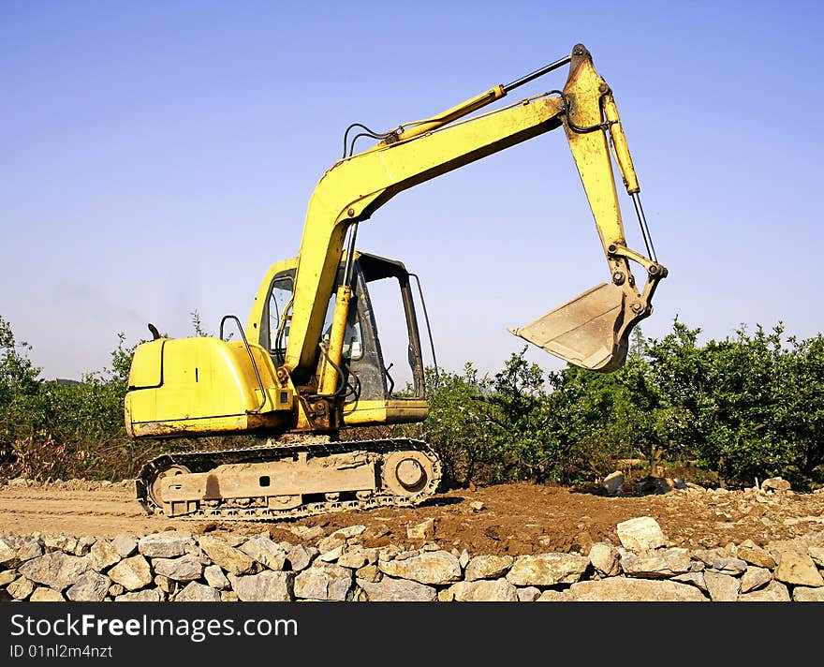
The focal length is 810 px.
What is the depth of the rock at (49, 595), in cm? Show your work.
Opposite edges: (29, 598), (65, 599)
Real span ~ 30.9 cm
Span in the image = sqrt((65 - 29)**2 + (599 - 598)**2) = 36 px
Distance from the camera = focal length * real span / span in the image = 810 * 30.9 / 36 = 695.2 cm
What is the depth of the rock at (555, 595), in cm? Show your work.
Opposite edges: (534, 600), (572, 600)
Real span ~ 31.0 cm
Span in the image = 572 - 534 = 38 px
Distance from the camera = focal length * real span / span in the image = 810 * 31.0 / 38 = 660.8 cm
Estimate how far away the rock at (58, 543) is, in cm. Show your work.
Opposite edges: (43, 540), (77, 544)
Real span ~ 30.7 cm
Span in the image = sqrt((77 - 43)**2 + (544 - 540)**2) = 34 px
Distance from the camera = focal length * real span / span in the image = 810 * 30.7 / 34 = 731.4 cm
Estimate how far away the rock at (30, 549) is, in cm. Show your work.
Opposite edges: (17, 556), (43, 546)
Real span ~ 23.7 cm
Span in the image = sqrt((43 - 17)**2 + (556 - 546)**2) = 28 px
Distance from the camera = focal length * real span / span in the image = 810 * 23.7 / 28 = 685.6 cm
